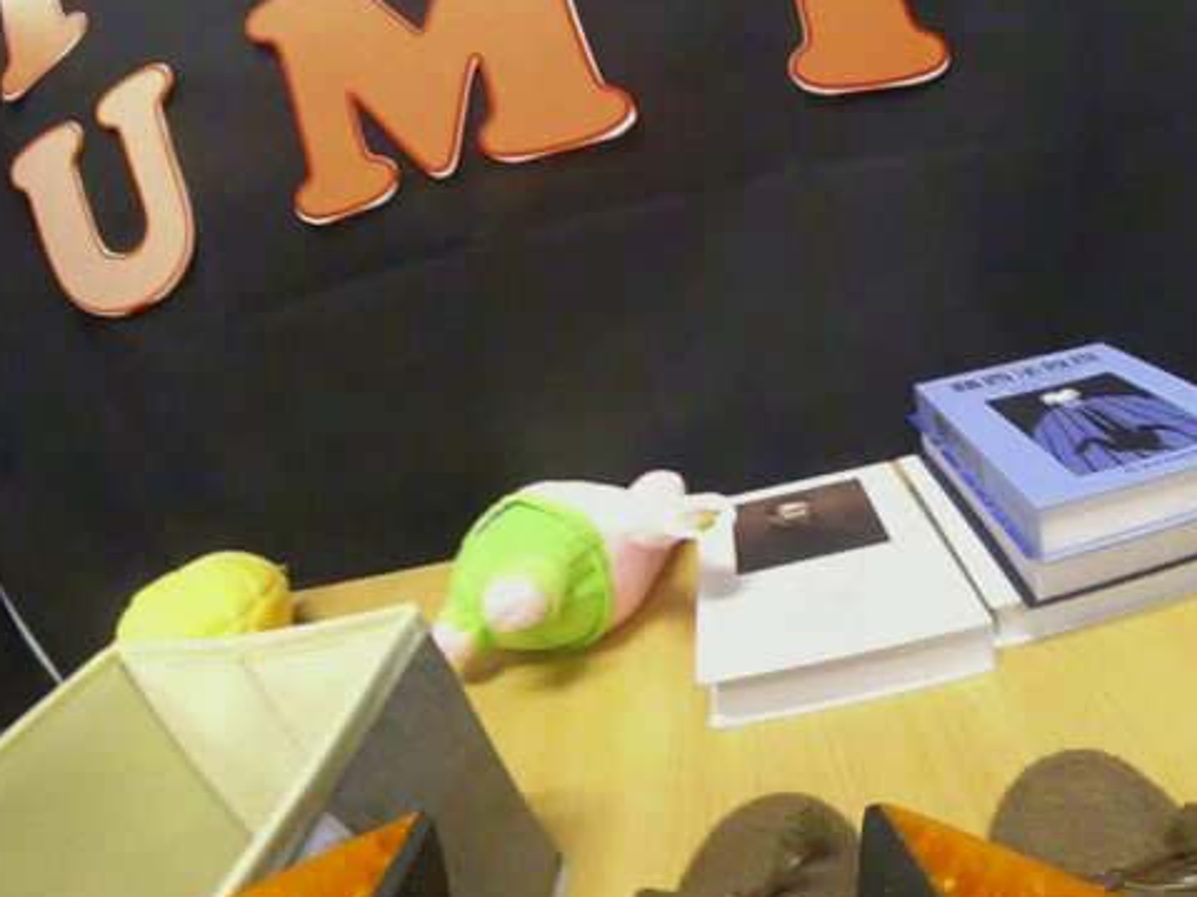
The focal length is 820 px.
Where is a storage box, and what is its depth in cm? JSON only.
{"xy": [208, 755], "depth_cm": 35.2}
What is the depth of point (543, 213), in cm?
73.2
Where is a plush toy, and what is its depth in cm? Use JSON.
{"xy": [563, 555], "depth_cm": 48.0}
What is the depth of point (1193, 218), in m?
0.65
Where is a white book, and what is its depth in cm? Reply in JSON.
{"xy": [840, 618], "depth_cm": 43.3}
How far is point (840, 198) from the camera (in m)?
0.71
